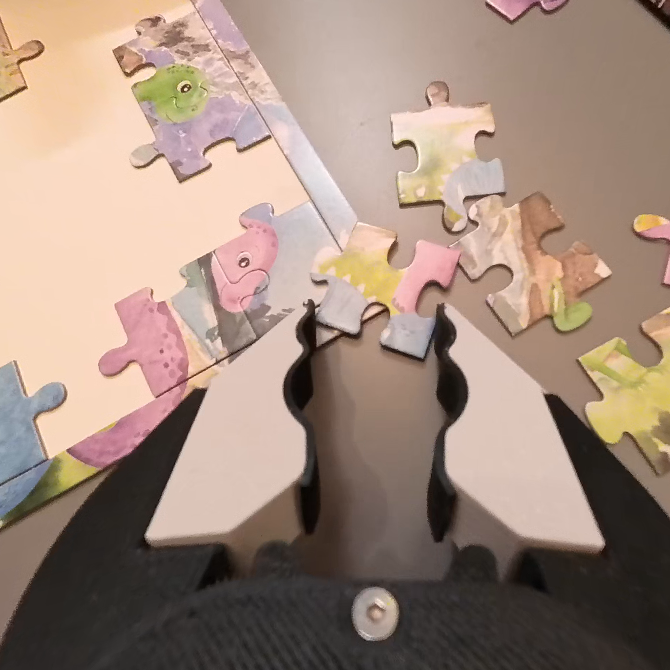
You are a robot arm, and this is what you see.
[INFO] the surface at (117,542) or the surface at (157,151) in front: The surface at (117,542)
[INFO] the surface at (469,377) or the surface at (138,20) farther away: The surface at (138,20)
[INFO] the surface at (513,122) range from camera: 6.6 inches
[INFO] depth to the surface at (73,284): 7.3 inches
